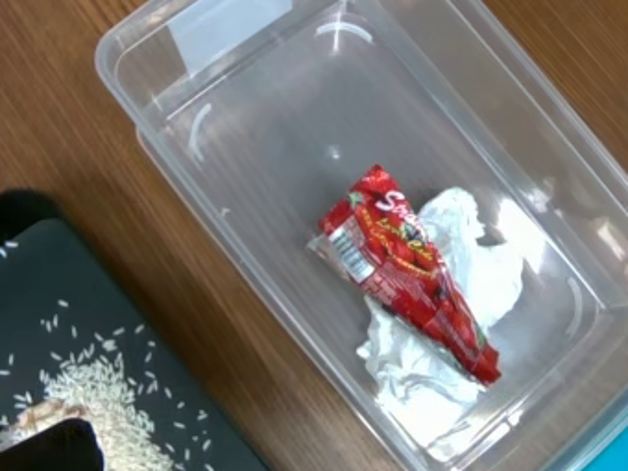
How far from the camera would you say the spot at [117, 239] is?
40.1 cm
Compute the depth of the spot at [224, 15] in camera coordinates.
35.4 cm
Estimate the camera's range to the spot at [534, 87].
32.4 cm
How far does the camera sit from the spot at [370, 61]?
42.2 cm
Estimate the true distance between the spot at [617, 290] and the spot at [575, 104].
14.3 cm
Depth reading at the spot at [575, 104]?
42.7 cm
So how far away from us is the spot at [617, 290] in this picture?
38.3 cm
